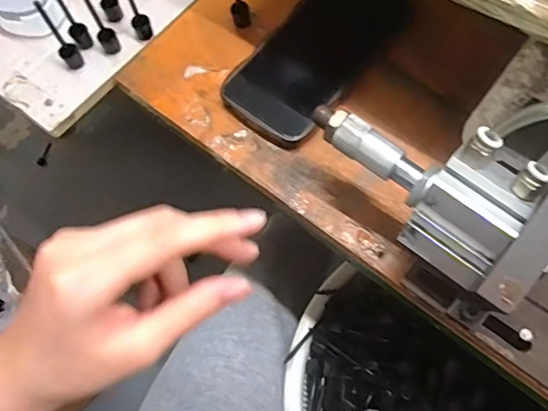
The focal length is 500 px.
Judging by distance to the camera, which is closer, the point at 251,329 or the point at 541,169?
the point at 541,169

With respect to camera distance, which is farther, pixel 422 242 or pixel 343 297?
pixel 343 297

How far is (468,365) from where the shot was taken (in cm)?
42.1

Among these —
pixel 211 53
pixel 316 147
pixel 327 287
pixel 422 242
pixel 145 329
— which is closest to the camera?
pixel 145 329

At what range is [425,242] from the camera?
28.2cm

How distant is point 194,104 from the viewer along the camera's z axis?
40.5 centimetres

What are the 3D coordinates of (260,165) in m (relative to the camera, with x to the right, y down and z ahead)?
(-0.008, -0.029, 0.381)

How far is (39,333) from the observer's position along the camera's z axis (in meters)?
0.22

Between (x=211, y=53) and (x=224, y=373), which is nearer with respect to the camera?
(x=211, y=53)

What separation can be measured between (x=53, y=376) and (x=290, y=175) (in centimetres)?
20.7

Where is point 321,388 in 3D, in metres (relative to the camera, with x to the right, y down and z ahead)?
(0.049, 0.182, 0.486)

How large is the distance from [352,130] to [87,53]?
9.78 inches

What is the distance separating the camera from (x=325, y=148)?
14.89 inches

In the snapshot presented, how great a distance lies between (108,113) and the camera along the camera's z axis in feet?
3.93

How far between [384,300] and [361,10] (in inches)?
10.25

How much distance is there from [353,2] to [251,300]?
0.30 m

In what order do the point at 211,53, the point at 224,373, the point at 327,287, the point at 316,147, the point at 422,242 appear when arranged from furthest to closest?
the point at 327,287
the point at 224,373
the point at 211,53
the point at 316,147
the point at 422,242

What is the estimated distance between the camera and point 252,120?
390 mm

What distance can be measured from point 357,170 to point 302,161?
4.1cm

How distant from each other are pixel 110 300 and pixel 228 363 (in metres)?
0.28

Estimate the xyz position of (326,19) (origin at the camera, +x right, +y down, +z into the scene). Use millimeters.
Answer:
(44, -148, 407)

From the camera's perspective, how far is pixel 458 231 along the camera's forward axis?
268 mm

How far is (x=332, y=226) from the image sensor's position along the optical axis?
0.36 metres
